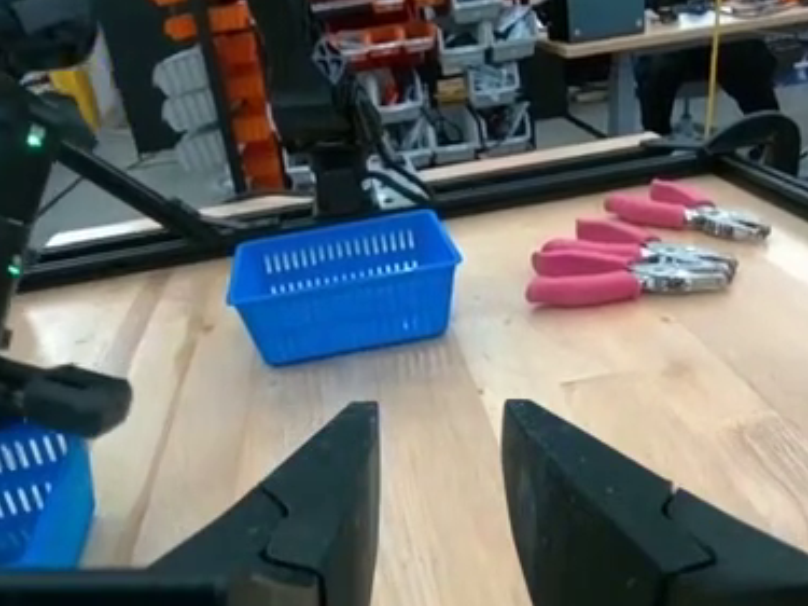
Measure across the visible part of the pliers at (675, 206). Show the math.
Physical span ≈ 12.2 cm
Opposite edges: (611, 196), (762, 220)
Span in the image = √((762 - 611)² + (220 - 196)²) = 153 px
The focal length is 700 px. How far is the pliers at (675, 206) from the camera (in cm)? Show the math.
Distance = focal length · physical span / span in the image = 700 · 12.2 / 153 = 55.8 cm
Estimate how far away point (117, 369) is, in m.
0.51
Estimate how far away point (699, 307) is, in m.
0.46
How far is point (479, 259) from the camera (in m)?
0.59
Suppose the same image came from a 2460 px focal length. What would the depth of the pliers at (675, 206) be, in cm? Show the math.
Distance = focal length · physical span / span in the image = 2460 · 12.2 / 153 = 196.2 cm
